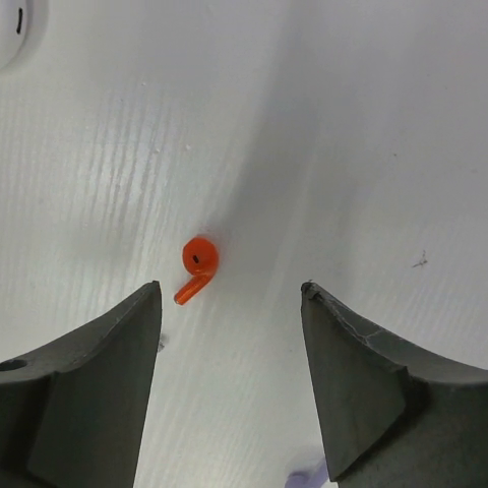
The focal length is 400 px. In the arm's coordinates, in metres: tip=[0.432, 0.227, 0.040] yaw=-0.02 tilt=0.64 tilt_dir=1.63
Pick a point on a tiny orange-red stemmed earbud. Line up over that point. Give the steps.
Tiny orange-red stemmed earbud: at (197, 260)
Where the gripper would land: (234, 268)
Error right in the image ≈ -0.016 m
Error up in the image ≈ 0.005 m
Image right, in the arm's axes = (cos(yaw), sin(yaw)) = (cos(-0.02), sin(-0.02)) = (1.000, -0.020)
Image up, in the arm's axes = (-sin(yaw), cos(yaw)) = (0.020, 1.000)
Move = error right × image right + error up × image up = -0.016 × (1.000, -0.020) + 0.005 × (0.020, 1.000) = (-0.016, 0.005) m
New position = tip + move = (0.432, 0.227) + (-0.016, 0.005) = (0.416, 0.232) m
Distance to move = √((-0.016)² + 0.005²) = 0.017 m
Lined up before the move (within 0.02 m)? 0.017 < 0.02, so yes
